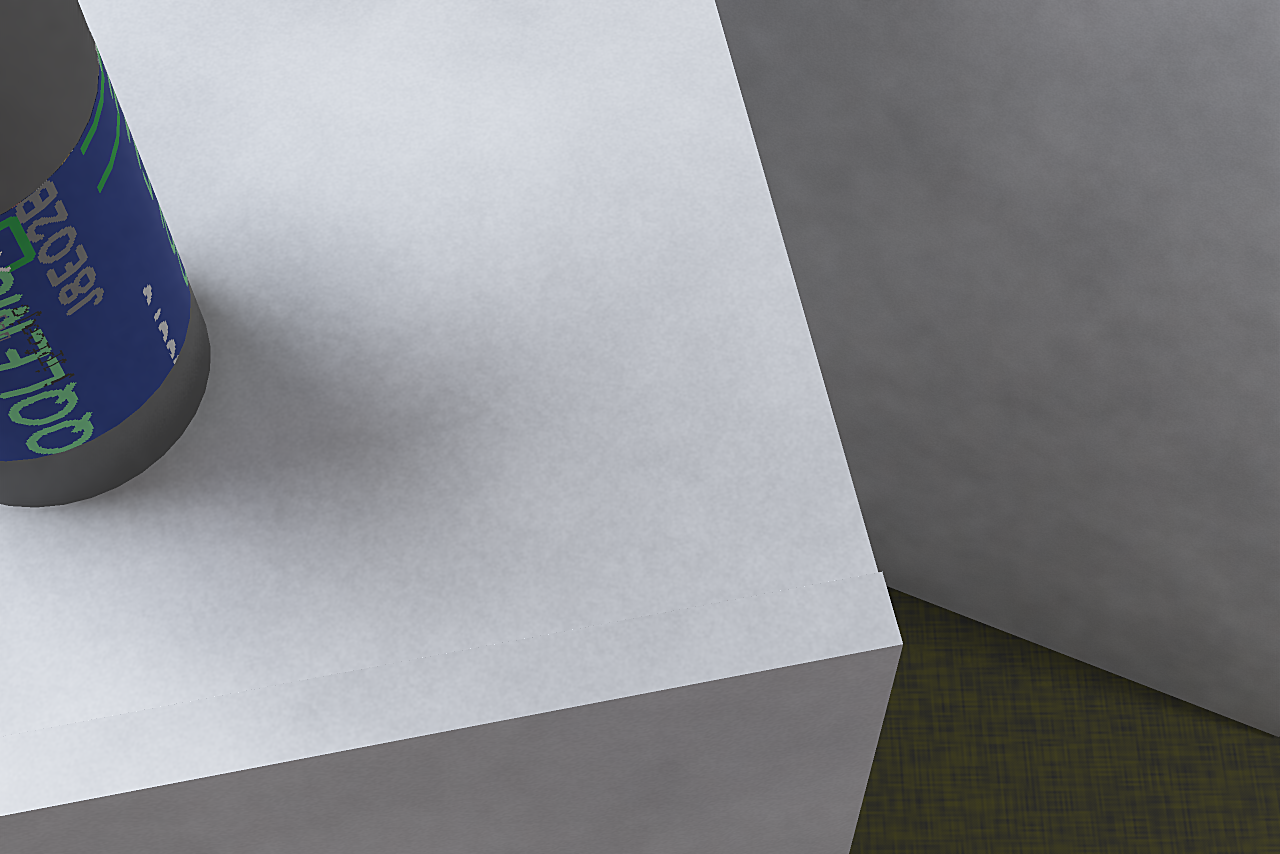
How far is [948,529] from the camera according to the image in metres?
0.874

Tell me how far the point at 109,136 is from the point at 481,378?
0.075m

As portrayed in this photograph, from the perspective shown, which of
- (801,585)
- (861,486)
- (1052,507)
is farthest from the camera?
(861,486)

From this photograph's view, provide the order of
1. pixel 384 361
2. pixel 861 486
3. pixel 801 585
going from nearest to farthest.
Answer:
pixel 801 585 → pixel 384 361 → pixel 861 486

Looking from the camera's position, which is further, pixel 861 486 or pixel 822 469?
pixel 861 486

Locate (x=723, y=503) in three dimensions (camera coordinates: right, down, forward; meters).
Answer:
(0.013, 0.012, 0.292)

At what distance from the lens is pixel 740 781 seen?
0.318m

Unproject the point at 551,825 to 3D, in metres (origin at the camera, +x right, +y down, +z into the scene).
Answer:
(-0.015, 0.067, 0.319)

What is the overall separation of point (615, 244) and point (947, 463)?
1.738 ft

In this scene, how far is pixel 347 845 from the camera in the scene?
0.308 meters

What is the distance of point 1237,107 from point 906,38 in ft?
0.349

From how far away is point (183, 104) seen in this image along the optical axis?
0.333 meters

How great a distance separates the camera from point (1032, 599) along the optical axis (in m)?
0.896

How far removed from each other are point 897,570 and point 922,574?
13 mm

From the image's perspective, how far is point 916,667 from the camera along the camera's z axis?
92.9cm

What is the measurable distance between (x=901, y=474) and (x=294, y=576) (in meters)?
0.588

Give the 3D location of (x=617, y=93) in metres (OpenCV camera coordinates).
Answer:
(-0.004, -0.058, 0.332)

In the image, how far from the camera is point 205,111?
13.07 inches

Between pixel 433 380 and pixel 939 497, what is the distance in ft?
1.888

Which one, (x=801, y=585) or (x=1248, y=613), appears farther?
(x=1248, y=613)

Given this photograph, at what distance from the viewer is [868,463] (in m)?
0.855

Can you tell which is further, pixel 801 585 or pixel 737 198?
pixel 737 198

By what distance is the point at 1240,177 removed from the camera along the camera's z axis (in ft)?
1.985
